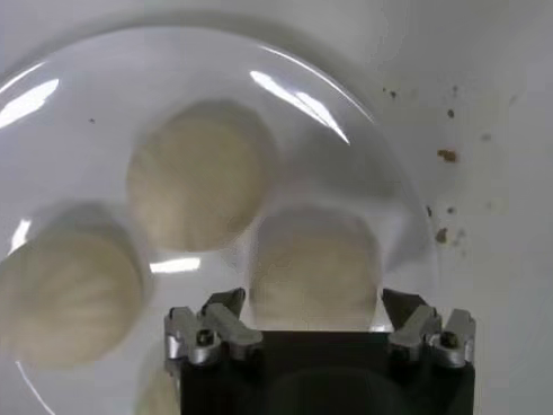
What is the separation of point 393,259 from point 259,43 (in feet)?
0.528

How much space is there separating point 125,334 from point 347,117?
19.6 cm

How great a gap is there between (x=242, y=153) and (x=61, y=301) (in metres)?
0.138

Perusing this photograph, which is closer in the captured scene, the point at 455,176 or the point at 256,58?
the point at 256,58

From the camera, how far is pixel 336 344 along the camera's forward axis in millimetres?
154

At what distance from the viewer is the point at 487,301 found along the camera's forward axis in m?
0.256

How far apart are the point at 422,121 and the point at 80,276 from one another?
9.42 inches

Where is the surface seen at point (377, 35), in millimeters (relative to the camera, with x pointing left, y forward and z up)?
(-68, 241, 114)

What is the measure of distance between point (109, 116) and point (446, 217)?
229 millimetres

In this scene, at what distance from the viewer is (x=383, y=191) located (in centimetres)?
23.8

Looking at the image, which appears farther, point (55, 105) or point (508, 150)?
point (508, 150)

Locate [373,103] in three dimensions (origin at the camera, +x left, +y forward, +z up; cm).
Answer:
(-6.5, 24.3, 7.0)

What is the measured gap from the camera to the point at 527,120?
0.249m

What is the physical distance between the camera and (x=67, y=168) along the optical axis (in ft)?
0.754

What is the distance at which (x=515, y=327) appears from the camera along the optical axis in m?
0.258

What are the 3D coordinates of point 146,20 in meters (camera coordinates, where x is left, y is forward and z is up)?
(0.080, 0.234, 0.116)

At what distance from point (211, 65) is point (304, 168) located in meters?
0.084

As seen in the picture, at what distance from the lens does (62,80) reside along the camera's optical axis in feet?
0.718

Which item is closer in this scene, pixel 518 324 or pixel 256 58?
pixel 256 58

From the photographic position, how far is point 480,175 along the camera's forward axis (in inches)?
9.83

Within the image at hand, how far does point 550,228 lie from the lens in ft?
0.834
